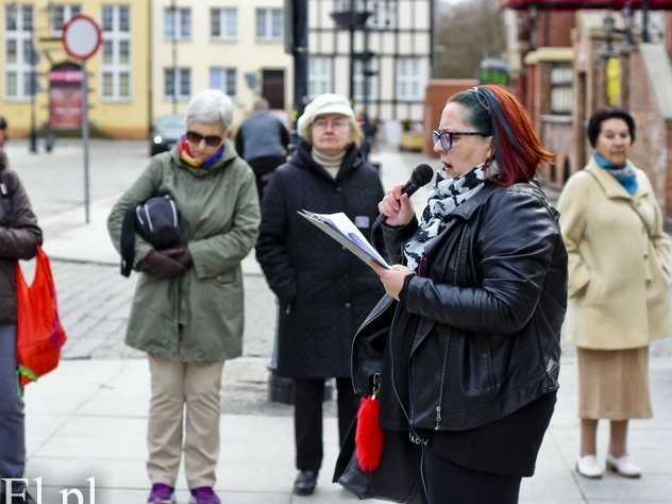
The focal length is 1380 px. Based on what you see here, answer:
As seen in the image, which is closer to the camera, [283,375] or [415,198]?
[283,375]

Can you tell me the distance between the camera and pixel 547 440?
7646mm

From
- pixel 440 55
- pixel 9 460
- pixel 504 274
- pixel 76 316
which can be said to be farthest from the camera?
pixel 440 55

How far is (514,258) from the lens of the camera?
3.73 metres

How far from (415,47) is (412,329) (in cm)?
6170

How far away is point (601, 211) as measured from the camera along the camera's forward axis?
22.1ft

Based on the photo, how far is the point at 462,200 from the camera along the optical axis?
3.86 meters

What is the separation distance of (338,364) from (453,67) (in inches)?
2810

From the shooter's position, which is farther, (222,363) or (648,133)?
(648,133)

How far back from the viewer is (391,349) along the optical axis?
398cm

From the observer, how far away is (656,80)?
21265 mm

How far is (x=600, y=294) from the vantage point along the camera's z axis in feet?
22.2

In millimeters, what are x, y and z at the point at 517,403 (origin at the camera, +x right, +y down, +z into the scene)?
(495, 414, 3772)

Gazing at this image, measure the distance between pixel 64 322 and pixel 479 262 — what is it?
26.8 ft

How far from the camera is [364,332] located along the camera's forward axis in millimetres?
4204

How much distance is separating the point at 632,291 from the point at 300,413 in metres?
1.75

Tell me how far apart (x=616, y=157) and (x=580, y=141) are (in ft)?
68.6

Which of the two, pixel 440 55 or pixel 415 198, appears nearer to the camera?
pixel 415 198

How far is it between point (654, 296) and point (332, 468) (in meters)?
1.84

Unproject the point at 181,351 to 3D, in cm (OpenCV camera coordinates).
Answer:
(-69, 44, 612)

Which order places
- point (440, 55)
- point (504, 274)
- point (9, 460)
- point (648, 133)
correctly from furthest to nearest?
point (440, 55) > point (648, 133) > point (9, 460) > point (504, 274)

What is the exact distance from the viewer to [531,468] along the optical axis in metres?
3.84

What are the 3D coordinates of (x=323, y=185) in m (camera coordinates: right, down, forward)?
(-0.06, -0.31, 6.45)
